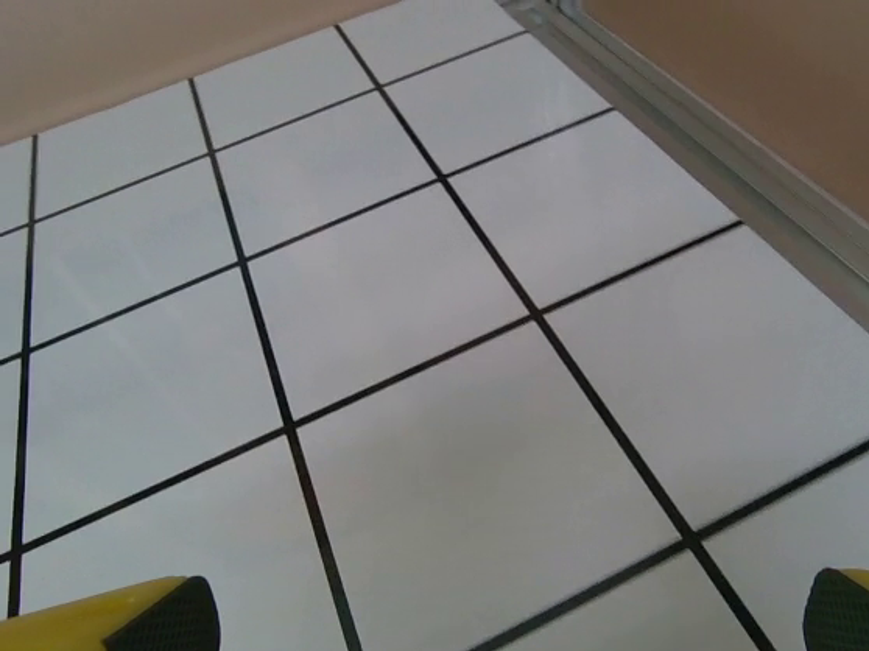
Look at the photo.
How big is the gap between the gripper tips and the metal rail at x=779, y=203, in centimeters? Round it.
22 cm

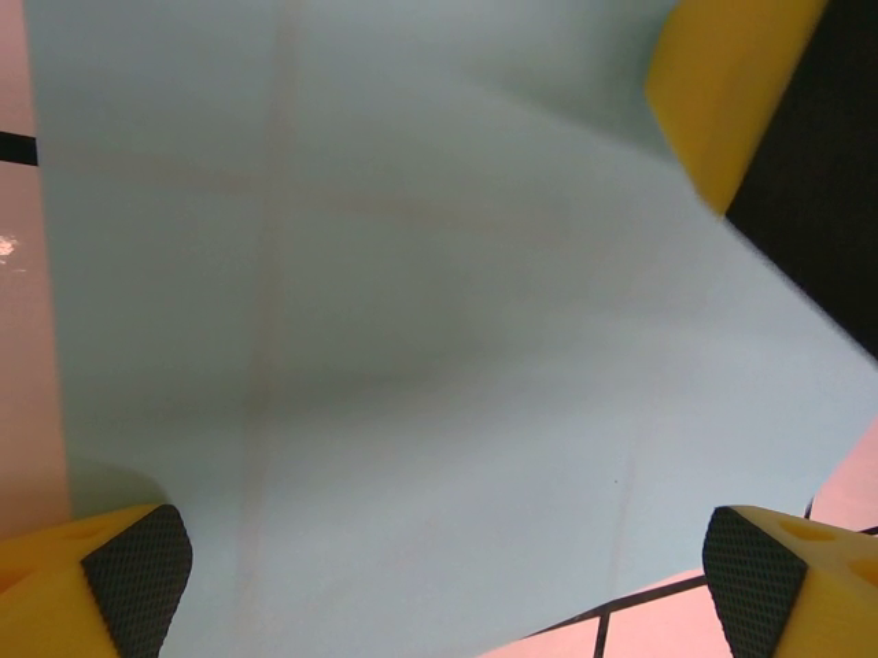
How big is the gap between the gripper tips and the paper at x=413, y=303, in centimeters? Round it.
4 cm

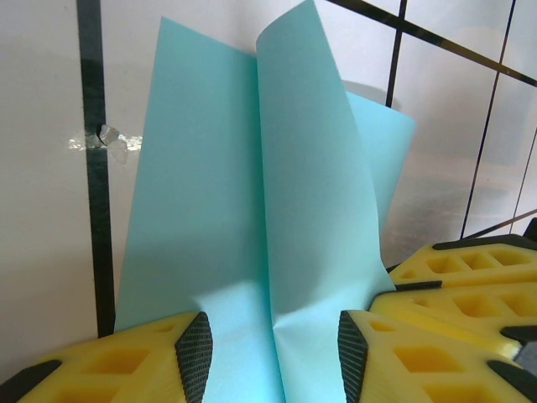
How big is the gap between the gripper tips and the creased paper at x=252, y=185, in centimeters? Round it.
4 cm

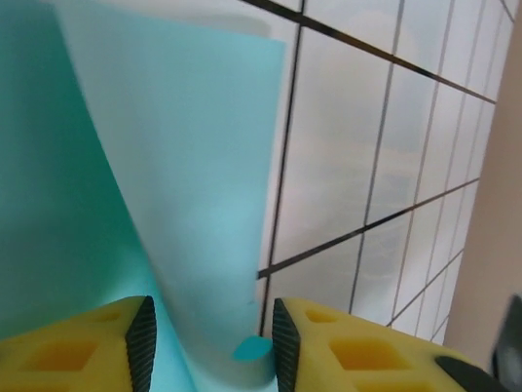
How big is the gap between the gripper tips and the paper at x=181, y=152, in centimeters? Round it.
4 cm

